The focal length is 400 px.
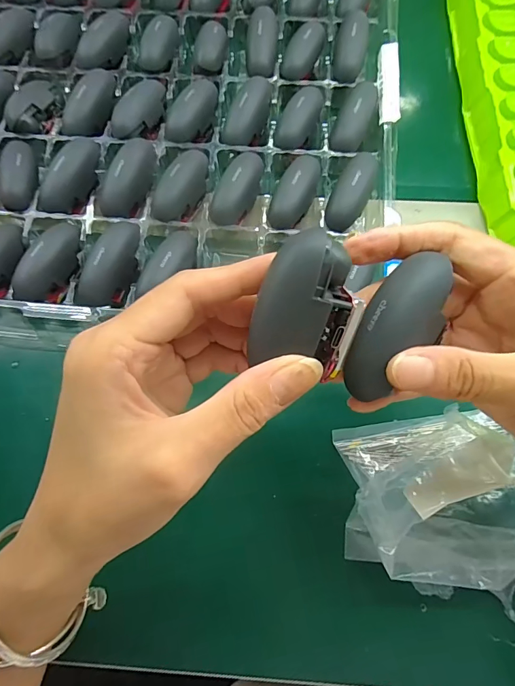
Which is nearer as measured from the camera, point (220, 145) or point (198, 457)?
point (198, 457)

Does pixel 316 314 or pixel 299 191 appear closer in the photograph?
pixel 316 314

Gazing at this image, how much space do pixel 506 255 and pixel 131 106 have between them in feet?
0.971

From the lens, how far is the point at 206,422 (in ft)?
0.449

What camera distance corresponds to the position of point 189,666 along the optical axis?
0.261 metres

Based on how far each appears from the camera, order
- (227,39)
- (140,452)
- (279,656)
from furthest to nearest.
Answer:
(227,39)
(279,656)
(140,452)

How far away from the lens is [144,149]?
0.304 metres

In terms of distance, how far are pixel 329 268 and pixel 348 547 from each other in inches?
8.10

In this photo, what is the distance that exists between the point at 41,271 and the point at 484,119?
0.368 m

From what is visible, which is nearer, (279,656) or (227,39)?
(279,656)

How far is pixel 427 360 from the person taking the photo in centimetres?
15.2

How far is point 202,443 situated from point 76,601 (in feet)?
0.444

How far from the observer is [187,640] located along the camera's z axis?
0.266 meters

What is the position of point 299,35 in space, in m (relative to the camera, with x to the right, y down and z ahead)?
(0.035, -0.253, 0.328)

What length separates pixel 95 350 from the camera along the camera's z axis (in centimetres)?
13.8

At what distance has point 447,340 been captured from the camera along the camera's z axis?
19.3 cm

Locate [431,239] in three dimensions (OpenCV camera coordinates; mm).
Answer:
(72, -43, 165)

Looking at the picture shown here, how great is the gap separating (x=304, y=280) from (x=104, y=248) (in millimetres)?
189

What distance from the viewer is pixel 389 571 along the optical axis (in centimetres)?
21.8

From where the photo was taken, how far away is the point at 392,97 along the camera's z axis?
0.314 meters

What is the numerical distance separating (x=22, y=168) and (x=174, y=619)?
0.338 meters

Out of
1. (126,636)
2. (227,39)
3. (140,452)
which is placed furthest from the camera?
(227,39)

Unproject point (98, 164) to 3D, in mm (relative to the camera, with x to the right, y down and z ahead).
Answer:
(-124, -140, 311)
